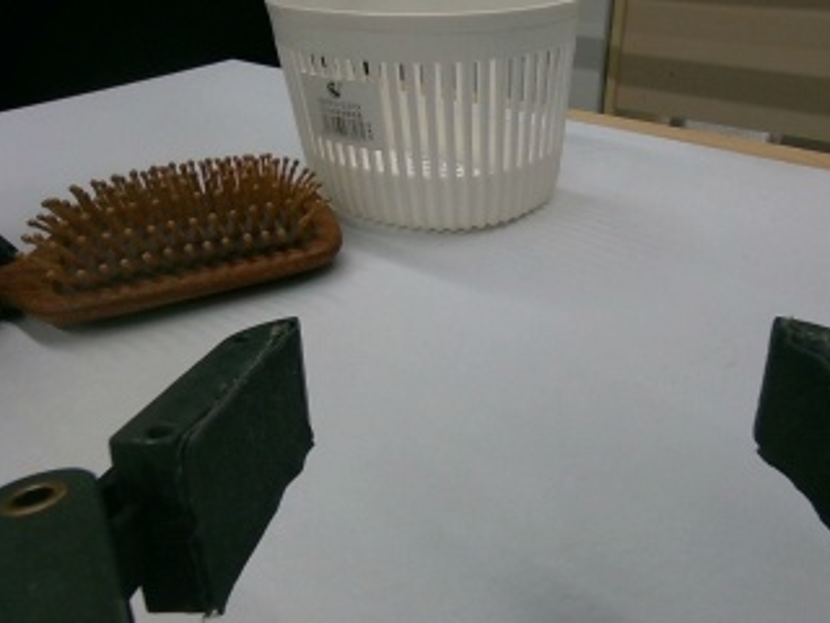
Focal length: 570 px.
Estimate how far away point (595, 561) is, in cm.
14.2
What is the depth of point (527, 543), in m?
0.146
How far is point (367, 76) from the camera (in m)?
0.241
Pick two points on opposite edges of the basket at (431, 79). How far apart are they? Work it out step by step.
True size ≈ 13.2 cm
Opposite edges: (296, 115), (564, 115)
Size in pixels = 564 − 296 = 268 px
